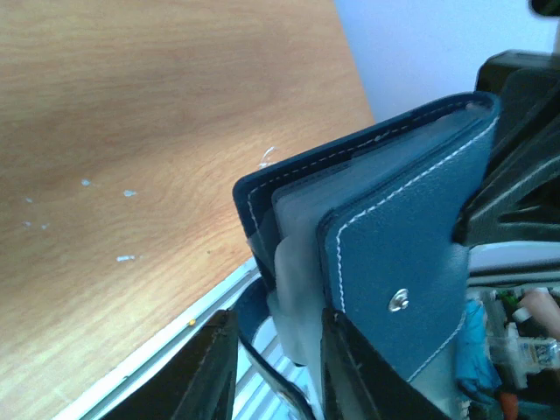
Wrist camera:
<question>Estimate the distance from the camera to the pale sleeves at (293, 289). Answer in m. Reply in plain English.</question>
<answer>It's 0.10 m away.</answer>
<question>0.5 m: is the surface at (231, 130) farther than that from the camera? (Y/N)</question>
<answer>N.</answer>
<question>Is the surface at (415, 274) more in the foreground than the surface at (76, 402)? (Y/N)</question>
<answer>Y.</answer>
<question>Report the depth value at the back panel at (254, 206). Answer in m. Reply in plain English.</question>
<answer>Estimated at 0.09 m.</answer>
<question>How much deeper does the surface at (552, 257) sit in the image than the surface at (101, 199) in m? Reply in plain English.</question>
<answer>Around 0.43 m, I think.</answer>
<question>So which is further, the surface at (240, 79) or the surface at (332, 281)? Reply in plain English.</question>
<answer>My answer is the surface at (240, 79).</answer>
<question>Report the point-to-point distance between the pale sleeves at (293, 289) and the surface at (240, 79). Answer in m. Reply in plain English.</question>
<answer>Best guess: 0.31 m.</answer>
